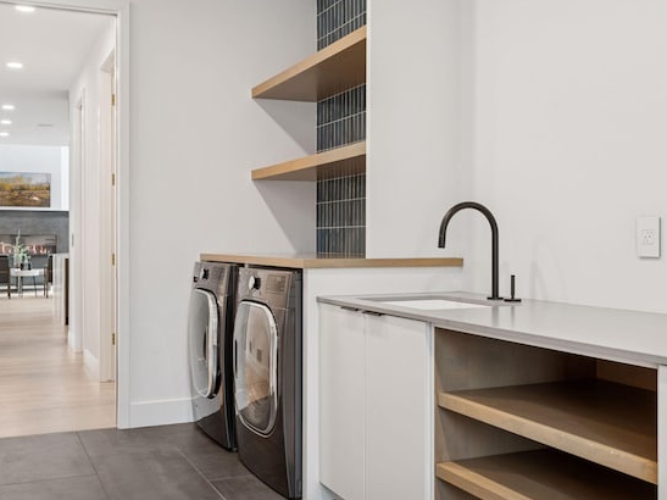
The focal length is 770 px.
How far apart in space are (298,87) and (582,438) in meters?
2.62

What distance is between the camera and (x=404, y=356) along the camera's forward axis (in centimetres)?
224

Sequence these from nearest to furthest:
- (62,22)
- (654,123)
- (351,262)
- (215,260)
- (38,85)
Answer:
(654,123)
(351,262)
(215,260)
(62,22)
(38,85)

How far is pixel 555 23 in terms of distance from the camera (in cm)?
262

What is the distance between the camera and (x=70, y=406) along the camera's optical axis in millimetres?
4383

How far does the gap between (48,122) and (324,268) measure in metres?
8.10

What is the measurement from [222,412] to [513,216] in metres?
1.56

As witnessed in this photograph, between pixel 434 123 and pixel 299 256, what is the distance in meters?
0.81

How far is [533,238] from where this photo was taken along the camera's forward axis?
2735 mm

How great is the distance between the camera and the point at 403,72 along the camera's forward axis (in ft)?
9.98

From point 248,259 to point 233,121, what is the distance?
1138 mm

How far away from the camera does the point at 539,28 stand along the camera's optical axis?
271cm

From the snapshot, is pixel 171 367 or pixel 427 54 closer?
pixel 427 54

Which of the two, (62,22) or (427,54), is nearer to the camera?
(427,54)

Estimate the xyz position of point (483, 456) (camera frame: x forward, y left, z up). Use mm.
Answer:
(2196, -426, -588)

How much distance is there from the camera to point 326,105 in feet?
13.9

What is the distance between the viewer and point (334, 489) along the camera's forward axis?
105 inches

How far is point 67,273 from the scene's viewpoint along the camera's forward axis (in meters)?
7.97

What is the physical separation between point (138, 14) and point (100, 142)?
1.76 m

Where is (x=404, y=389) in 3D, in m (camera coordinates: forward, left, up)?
(2.24, -0.21, -0.41)

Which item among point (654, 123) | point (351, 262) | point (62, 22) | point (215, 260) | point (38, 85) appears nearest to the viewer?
point (654, 123)

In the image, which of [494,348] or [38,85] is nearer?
[494,348]

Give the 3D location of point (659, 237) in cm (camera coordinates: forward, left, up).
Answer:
(218, -91, 4)
